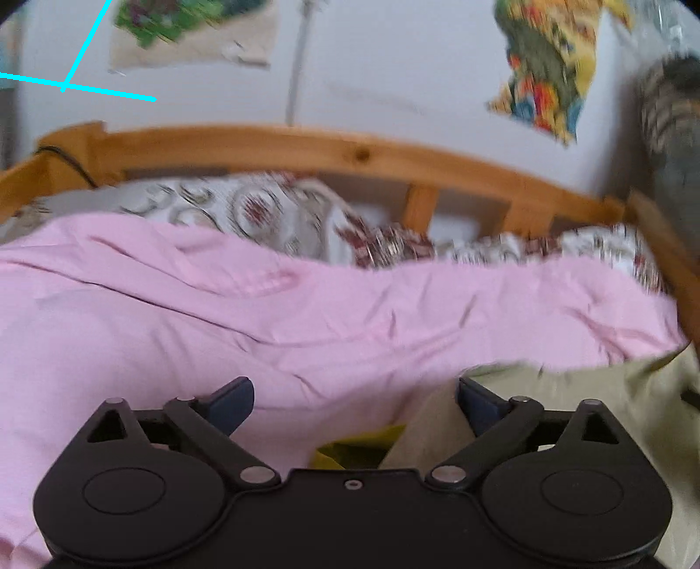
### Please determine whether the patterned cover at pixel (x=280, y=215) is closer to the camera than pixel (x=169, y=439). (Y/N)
N

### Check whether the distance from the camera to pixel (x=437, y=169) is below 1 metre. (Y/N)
Y

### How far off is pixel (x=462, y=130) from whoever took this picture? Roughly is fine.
roughly 0.46 metres

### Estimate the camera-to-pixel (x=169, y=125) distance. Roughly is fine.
roughly 0.32 metres

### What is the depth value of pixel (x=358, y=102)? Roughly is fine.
roughly 0.41 metres

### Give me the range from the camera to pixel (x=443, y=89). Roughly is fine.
roughly 0.42 metres

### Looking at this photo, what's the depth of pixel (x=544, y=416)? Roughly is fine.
roughly 0.08 metres

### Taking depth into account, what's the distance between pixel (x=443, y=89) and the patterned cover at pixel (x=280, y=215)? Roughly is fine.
roughly 0.32 metres

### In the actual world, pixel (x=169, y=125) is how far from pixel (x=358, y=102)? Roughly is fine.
roughly 0.26 metres

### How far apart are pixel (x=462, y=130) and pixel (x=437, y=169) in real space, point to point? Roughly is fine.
roughly 0.11 metres

